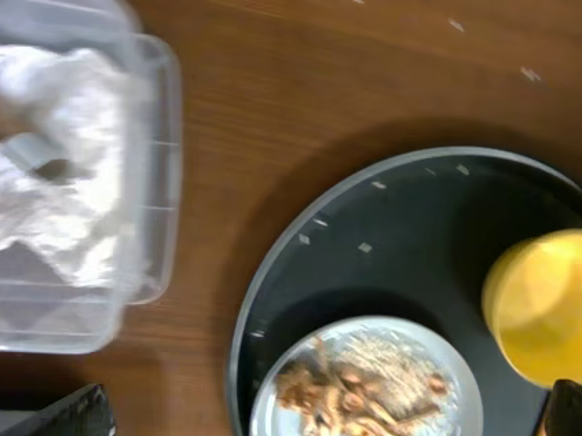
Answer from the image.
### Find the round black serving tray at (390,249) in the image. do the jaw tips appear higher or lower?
lower

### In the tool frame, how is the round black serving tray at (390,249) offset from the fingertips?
0.045 metres to the right, 0.085 metres down, 0.250 metres forward

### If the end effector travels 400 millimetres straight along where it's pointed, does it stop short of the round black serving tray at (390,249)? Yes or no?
no

